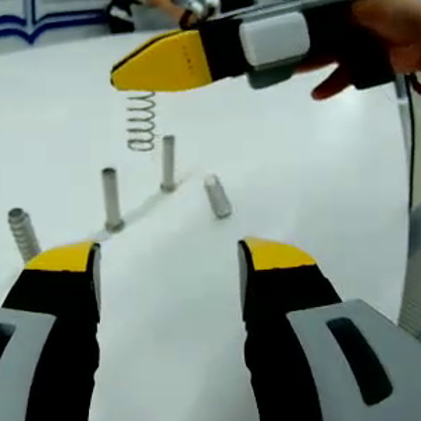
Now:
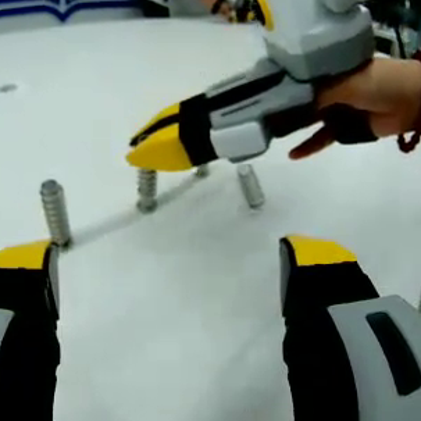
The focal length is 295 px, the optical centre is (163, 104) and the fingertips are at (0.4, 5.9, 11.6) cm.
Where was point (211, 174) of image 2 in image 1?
[177, 189]
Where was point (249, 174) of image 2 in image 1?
[215, 185]
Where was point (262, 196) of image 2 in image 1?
[229, 206]
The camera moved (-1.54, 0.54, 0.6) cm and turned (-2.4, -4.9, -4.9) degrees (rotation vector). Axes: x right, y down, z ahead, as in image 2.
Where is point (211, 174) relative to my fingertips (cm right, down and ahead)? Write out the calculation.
Match in image 1: (177, 189)
Lens distortion: too large to triangulate
Depth ≈ 28.9 cm
Right of the camera ≈ 4.9 cm
Down from the camera ≈ 7.0 cm
Offset = (right, down, depth) - fingertips = (4.9, 7.0, 28.9) - (0.4, 5.9, 11.6) = (4.5, 1.1, 17.3) cm
Between the fingers? no
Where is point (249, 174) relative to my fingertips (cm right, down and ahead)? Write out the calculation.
Match in image 1: (215, 185)
Lens distortion: too large to triangulate
Depth ≈ 27.3 cm
Right of the camera ≈ 8.4 cm
Down from the camera ≈ 6.8 cm
Offset = (right, down, depth) - fingertips = (8.4, 6.8, 27.3) - (0.4, 5.9, 11.6) = (8.0, 0.9, 15.7) cm
Between the fingers? no
